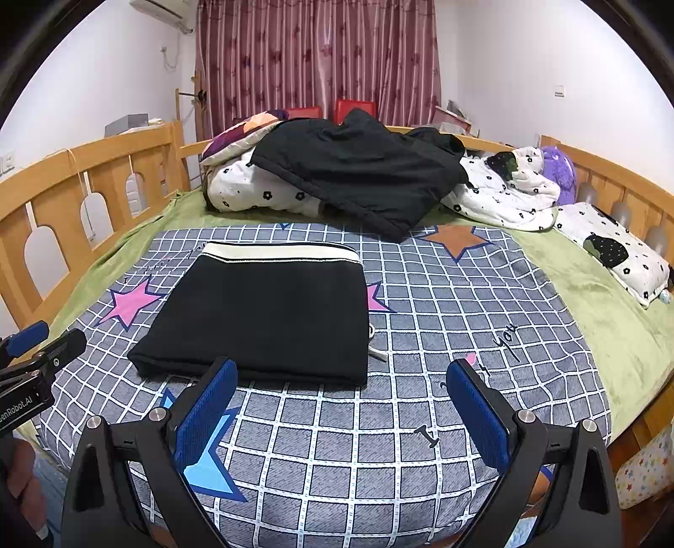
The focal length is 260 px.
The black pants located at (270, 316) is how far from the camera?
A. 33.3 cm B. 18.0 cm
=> A
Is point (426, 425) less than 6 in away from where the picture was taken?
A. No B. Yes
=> A
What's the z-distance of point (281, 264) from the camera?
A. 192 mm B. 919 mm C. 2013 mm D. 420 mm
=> D
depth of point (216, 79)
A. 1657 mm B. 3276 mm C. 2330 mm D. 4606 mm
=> A
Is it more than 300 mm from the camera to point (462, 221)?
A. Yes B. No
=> A
